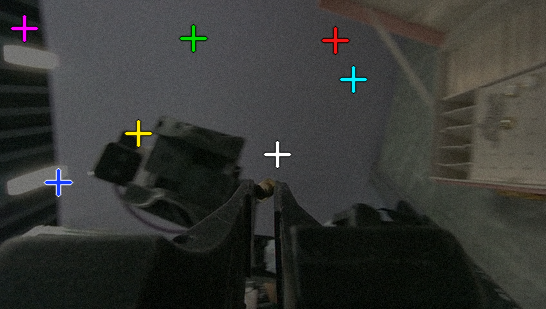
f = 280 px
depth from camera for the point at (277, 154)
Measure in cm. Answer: 74.8
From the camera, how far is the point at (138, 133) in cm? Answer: 73.4
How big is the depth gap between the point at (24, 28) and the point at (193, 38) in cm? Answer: 124.2
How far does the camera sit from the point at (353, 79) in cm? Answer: 69.0
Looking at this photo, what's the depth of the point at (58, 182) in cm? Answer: 77.4
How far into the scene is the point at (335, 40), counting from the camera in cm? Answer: 66.4
